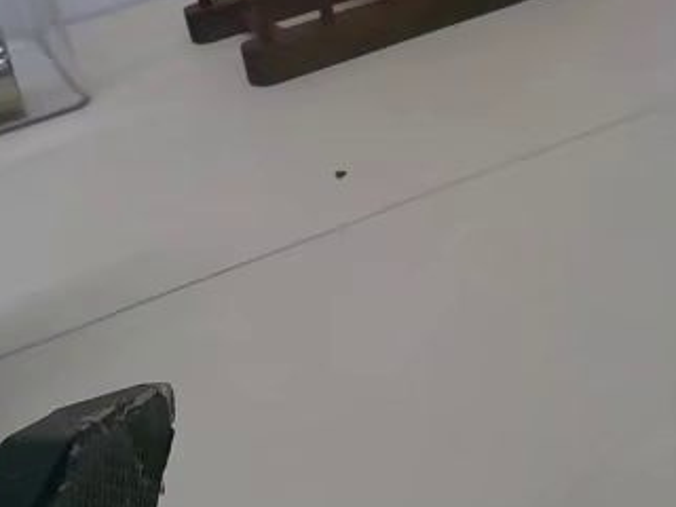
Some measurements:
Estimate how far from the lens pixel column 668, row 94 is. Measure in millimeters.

~351 millimeters

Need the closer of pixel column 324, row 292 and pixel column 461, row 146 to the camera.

Pixel column 324, row 292

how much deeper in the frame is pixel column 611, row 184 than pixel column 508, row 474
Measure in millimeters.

~107 millimeters

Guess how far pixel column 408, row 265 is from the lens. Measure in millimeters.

~277 millimeters

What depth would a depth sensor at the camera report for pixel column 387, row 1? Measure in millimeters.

~462 millimeters

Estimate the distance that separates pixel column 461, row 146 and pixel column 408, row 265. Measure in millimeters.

~86 millimeters

